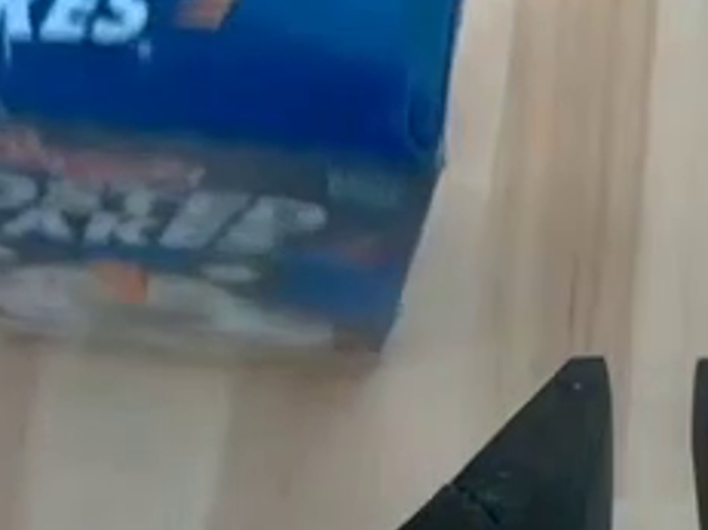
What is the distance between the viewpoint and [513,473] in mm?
76

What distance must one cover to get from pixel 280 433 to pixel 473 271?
1.99 inches

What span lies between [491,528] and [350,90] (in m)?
0.038

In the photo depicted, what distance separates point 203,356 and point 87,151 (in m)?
0.113

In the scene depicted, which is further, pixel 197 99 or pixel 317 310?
pixel 317 310

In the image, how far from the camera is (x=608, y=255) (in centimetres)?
21.1

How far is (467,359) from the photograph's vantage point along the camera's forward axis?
205mm

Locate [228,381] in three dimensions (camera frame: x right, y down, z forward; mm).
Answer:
(-23, 22, 202)

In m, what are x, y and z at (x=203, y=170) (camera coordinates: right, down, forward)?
(-0.013, -0.009, 0.093)

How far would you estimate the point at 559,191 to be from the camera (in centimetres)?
21.4

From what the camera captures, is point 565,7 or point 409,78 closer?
point 409,78

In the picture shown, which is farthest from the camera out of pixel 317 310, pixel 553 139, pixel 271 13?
pixel 553 139

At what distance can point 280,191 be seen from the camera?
0.098 m

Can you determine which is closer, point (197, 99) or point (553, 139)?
point (197, 99)

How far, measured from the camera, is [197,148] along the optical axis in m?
0.088

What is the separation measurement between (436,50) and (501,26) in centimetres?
14.4

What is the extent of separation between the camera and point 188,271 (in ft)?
0.435

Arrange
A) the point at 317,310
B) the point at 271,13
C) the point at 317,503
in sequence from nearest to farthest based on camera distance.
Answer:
the point at 271,13 < the point at 317,310 < the point at 317,503

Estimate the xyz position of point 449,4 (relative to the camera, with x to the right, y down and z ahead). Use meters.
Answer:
(0.009, -0.023, 0.089)

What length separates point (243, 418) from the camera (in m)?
0.200

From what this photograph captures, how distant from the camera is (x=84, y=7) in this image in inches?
3.32

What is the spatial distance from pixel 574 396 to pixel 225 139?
0.039 metres
